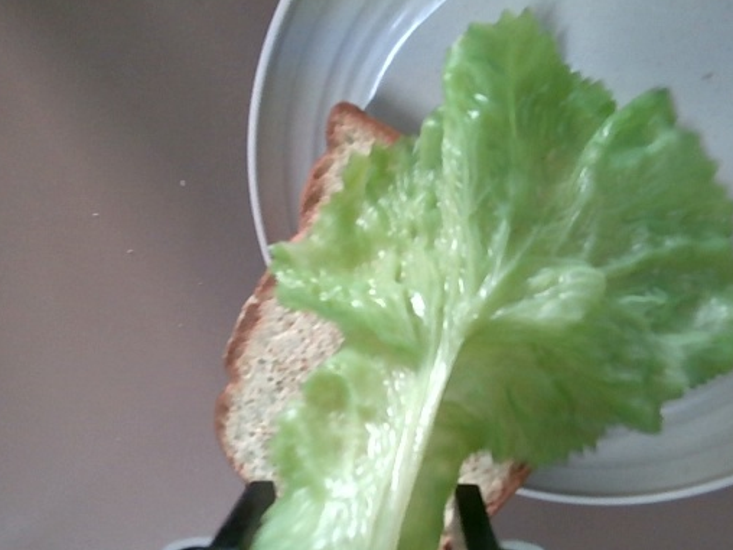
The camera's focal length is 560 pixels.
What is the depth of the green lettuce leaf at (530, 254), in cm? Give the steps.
Physical size ≈ 14.8 cm
Endpoints: (274, 456), (687, 132)
Size in pixels = sqrt((687 - 274)^2 + (456 - 132)^2) = 525 px
Distance from the camera = focal length * physical size / size in pixels = 560 * 14.8 / 525 = 15.8 cm
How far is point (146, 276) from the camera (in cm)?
28.0
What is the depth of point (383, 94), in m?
0.189
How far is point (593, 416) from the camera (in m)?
0.161
